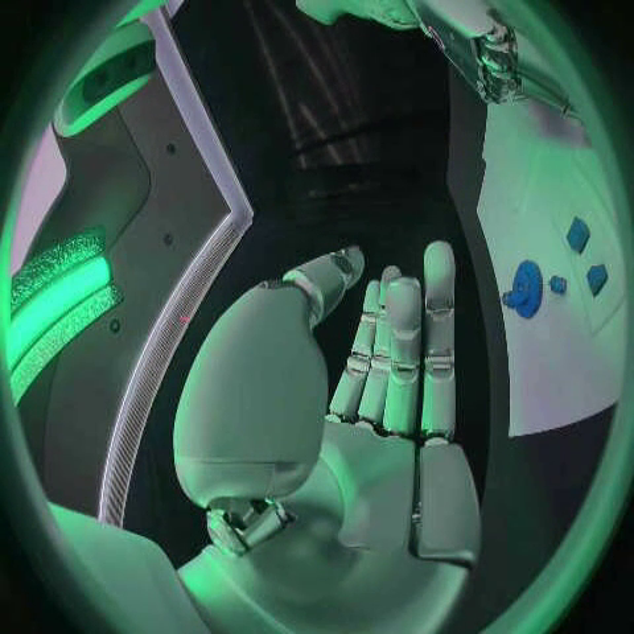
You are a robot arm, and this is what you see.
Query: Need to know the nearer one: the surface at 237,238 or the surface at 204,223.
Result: The surface at 204,223, by the look of it.
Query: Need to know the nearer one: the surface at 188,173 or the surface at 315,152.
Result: The surface at 188,173, by the look of it.
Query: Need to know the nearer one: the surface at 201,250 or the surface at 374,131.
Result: The surface at 374,131, by the look of it.
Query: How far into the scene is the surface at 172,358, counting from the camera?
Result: It's about 100.9 centimetres away.
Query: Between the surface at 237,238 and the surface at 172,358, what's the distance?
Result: Best guess: 92.0 centimetres.
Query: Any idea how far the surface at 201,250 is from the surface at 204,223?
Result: It's about 16.6 centimetres.
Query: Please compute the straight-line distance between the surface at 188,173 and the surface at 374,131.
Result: About 128.6 centimetres.
